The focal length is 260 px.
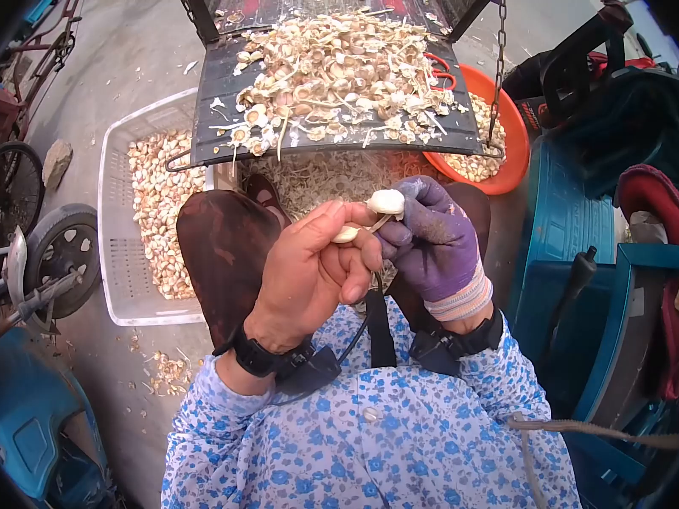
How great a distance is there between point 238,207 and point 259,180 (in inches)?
17.32

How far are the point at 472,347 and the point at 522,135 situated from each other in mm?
943

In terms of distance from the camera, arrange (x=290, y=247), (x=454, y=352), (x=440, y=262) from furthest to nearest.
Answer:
(x=454, y=352) > (x=440, y=262) > (x=290, y=247)

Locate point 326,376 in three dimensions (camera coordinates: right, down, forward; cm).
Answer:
(-1.1, 10.7, 21.3)

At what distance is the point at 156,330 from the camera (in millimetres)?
760

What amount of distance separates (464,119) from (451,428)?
510 mm

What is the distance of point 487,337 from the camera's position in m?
0.213

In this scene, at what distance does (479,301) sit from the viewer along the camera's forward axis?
0.690ft

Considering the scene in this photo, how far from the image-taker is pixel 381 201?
195 millimetres

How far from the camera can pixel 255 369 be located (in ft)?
0.680

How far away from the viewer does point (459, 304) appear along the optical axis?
0.216m

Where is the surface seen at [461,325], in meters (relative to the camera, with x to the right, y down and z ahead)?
(0.120, 0.070, 0.232)

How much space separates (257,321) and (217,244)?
0.533 ft

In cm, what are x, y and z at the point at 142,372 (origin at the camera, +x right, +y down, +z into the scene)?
(-80.6, 47.8, 75.4)

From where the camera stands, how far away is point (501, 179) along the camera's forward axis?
2.548 feet

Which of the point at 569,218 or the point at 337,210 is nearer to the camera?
the point at 337,210

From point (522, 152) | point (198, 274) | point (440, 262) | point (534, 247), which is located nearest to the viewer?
point (440, 262)

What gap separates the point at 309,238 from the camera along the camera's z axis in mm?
192

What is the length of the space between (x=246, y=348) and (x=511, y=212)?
1.057 meters

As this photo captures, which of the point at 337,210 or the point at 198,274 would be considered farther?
the point at 198,274

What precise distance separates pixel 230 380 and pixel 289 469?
9.9 cm

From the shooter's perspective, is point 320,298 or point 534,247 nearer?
point 320,298

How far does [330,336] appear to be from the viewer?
13.73 inches
